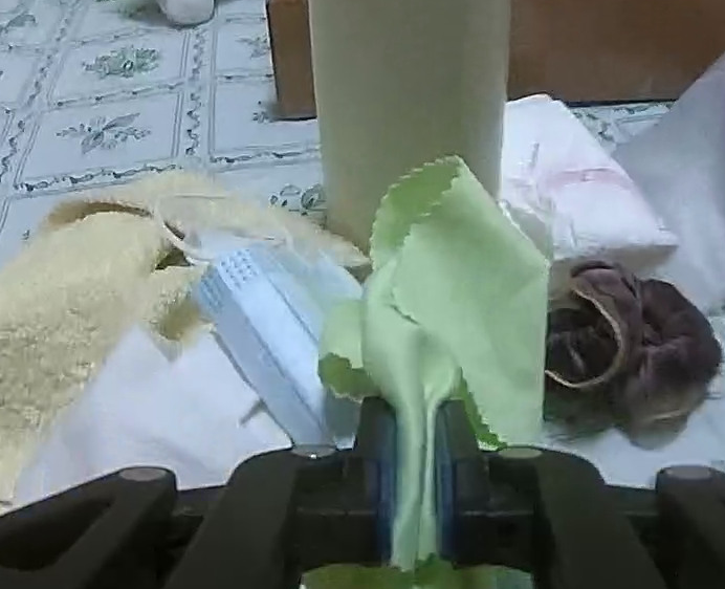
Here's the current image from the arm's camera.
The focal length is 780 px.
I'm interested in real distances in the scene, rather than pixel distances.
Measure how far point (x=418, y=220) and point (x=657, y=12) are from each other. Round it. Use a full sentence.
The distance of point (x=418, y=220) from point (x=657, y=12) is about 23 cm.

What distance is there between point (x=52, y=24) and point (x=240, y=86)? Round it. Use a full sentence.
The straight-line distance between point (x=52, y=24) and point (x=240, y=86) is 19 cm.

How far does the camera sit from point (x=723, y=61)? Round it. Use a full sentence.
In camera coordinates, point (x=723, y=61) has a depth of 29 cm.

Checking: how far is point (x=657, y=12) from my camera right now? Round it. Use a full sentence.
The distance from the camera to point (x=657, y=12) is 34 cm.

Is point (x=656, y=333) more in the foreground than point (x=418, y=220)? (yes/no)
No.

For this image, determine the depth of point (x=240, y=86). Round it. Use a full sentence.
In camera coordinates, point (x=240, y=86) has a depth of 42 cm.

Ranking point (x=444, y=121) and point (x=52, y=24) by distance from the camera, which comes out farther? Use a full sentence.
As for point (x=444, y=121) and point (x=52, y=24), the farther away is point (x=52, y=24).

